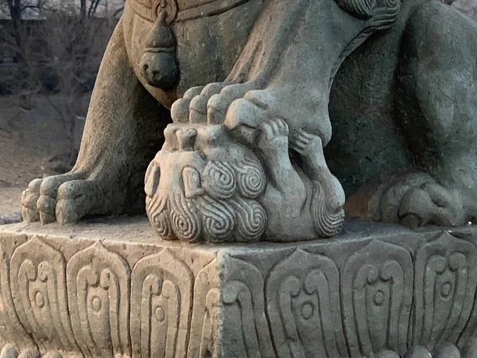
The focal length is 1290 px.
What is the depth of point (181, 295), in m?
3.135
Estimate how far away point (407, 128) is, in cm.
359.4
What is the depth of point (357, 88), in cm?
359.1
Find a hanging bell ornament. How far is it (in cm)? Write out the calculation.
Position in the image: (160, 55)
Opposite edges: (160, 6), (160, 88)
Apparent size = 88 - 6 = 82 px
Real size ~ 22.0 cm
Depth = focal length * real size / apparent size = 1290 * 22.0 / 82 = 346.1 cm
